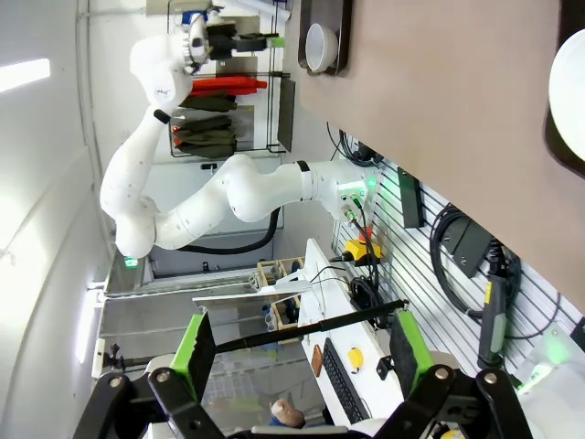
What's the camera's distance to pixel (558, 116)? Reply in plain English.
Around 20 centimetres.
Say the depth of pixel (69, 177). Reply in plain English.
Somewhere near 296 centimetres.
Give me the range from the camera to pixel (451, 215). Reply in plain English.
It's 61 centimetres away.
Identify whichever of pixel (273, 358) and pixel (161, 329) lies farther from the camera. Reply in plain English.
It's pixel (161, 329).
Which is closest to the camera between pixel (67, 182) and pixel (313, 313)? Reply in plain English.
Pixel (313, 313), it seems.
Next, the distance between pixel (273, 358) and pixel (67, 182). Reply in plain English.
About 291 centimetres.
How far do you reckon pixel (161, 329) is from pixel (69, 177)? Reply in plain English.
It comes to 216 centimetres.
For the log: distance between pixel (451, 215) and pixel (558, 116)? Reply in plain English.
42 centimetres or so.
